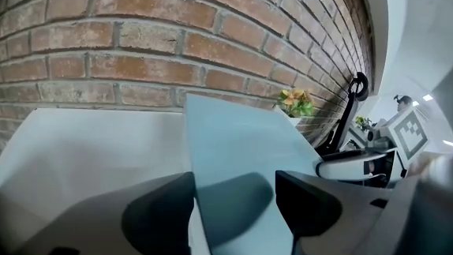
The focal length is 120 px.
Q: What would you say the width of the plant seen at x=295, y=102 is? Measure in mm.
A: 102 mm.
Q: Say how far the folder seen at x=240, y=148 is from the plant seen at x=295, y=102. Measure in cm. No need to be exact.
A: 26 cm.
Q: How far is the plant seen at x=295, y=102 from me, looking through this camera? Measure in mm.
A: 306 mm.
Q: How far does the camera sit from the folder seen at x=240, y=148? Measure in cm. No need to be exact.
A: 11 cm.
